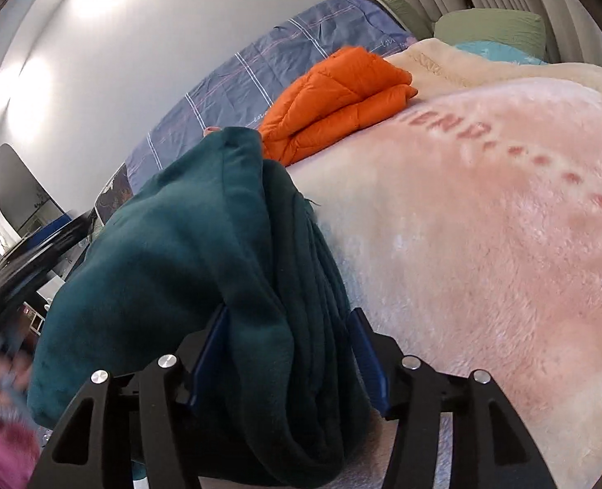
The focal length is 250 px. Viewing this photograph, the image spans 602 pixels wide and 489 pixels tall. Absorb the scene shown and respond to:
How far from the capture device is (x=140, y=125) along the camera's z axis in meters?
1.134

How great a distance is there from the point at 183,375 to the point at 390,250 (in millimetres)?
134

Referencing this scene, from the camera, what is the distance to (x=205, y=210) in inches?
5.66

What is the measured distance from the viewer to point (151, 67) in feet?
3.128

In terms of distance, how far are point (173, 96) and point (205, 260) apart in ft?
4.613

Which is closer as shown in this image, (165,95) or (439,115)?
(439,115)

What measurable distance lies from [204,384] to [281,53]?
1.175 meters

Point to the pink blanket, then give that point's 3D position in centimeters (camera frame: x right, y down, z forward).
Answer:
(482,228), at (10.0, -0.9, 11.3)

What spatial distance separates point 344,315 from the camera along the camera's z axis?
0.459ft

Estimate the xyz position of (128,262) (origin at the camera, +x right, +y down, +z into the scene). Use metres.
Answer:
(-0.097, 0.010, 0.118)

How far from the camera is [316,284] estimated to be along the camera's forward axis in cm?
13.7

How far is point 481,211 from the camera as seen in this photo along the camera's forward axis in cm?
11.8

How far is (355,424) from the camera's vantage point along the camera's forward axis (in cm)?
9.7

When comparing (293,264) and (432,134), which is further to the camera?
(432,134)

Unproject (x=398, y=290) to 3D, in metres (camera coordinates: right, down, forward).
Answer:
(0.055, 0.026, 0.134)

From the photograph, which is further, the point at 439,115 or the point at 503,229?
the point at 439,115

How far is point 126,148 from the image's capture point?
1.199m

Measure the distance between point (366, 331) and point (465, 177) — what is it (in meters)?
0.123
